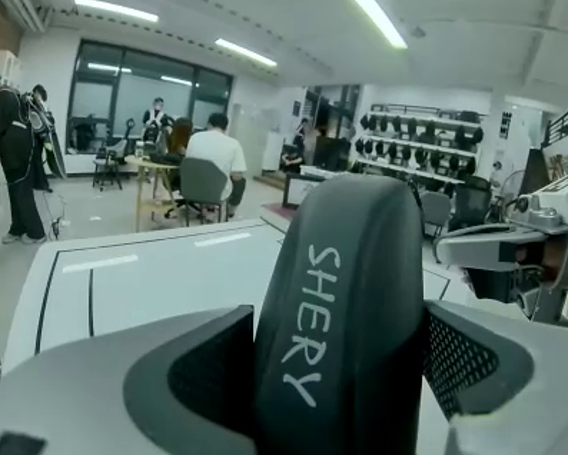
[request] Let me know how far beyond the point at 193,259 the point at 442,36 sits along the viewing direction. Measure in metres. Round it. Format: JSON
[reply] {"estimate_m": 1.1}
[request] Estimate how far from the lens the point at 471,12 is. Measure in metres. Round it. Format: JSON
[reply] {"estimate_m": 1.0}
[request] Which of the point at 397,123 or the point at 418,29 is the shorter distance from the camera? Format: JSON
[reply] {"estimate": "point at 418,29"}
[request] How far from the camera would you say the point at 222,202 is? Measure in metres. Round it. Format: JSON
[reply] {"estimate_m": 2.1}
[request] How far is the point at 442,36 to the point at 304,315? Measure in metres. Round it. Format: JSON
[reply] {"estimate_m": 3.4}
[request] Judging from the image, how far is the point at 193,259 from the point at 397,123? Measure in metres. Round it. Format: JSON
[reply] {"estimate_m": 3.5}
[request] How distant is the point at 418,29 from the point at 471,12? Measure in metres. Round it. Format: JSON
[reply] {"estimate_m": 0.6}
